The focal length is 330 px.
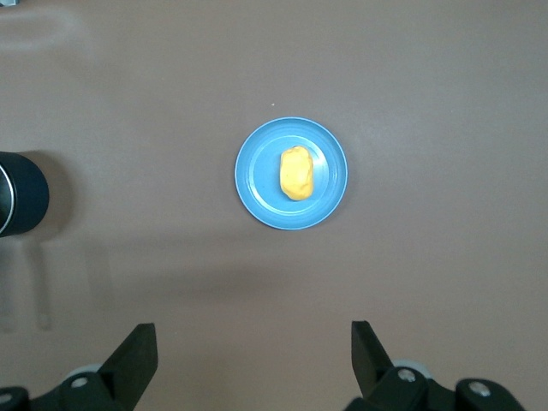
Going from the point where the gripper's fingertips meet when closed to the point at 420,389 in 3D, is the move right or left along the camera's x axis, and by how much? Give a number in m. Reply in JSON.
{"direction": "right", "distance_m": 0.054}

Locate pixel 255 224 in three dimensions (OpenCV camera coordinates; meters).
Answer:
(-0.038, 0.033, 0.613)

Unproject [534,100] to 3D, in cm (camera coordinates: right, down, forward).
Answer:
(44.2, -18.2, 56.2)

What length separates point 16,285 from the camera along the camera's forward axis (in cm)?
65.4

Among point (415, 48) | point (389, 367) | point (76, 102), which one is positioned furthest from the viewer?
point (76, 102)

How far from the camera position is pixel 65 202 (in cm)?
63.5

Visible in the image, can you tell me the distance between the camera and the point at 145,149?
61.5cm

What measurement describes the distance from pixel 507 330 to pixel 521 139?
34.2 cm

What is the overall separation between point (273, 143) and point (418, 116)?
0.847 feet

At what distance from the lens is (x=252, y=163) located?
1.955 ft

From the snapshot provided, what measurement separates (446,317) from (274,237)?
348mm

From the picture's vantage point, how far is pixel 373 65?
576mm

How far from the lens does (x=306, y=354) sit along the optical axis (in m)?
0.63

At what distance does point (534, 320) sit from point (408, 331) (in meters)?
0.22

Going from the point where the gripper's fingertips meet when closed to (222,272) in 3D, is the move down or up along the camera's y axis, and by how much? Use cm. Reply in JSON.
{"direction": "down", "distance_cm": 6.4}

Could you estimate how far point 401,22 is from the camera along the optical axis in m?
0.57

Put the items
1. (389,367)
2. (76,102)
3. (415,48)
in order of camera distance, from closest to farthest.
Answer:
(389,367), (415,48), (76,102)

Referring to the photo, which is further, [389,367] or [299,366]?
[299,366]

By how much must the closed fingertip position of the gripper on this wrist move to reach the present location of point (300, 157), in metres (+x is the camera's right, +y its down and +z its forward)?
(0.053, -0.143, 0.399)

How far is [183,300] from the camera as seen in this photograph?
0.63 m

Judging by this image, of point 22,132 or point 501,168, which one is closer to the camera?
point 501,168

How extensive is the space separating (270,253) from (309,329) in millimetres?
162

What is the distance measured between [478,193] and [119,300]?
69.8cm

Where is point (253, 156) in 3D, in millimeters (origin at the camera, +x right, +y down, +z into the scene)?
(-41, -90, 594)

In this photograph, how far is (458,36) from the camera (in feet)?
1.84

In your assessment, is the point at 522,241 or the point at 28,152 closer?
the point at 522,241

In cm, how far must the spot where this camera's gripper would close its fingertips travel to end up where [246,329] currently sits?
49.9
